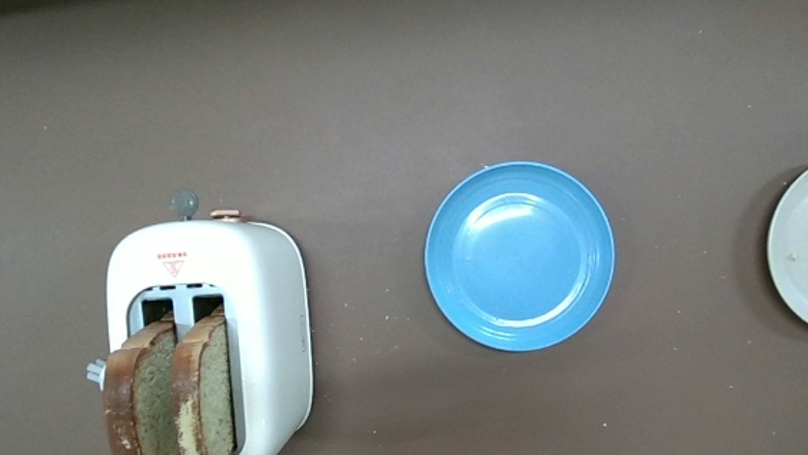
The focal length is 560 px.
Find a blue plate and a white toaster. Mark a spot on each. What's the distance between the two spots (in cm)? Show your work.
Blue plate: pixel (519, 256), depth ~ 59.7 cm
White toaster: pixel (275, 345), depth ~ 46.6 cm
Gap in the image plane ~ 24.0 cm
Depth gap = 59.7 - 46.6 = 13.1 cm
Distance = sqrt(gap in the image plane**2 + depth gap**2) = sqrt(24.0**2 + 13.1**2) = 27.3 cm
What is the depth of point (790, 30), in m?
0.592
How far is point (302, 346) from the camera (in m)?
0.560
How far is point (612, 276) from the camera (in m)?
0.606
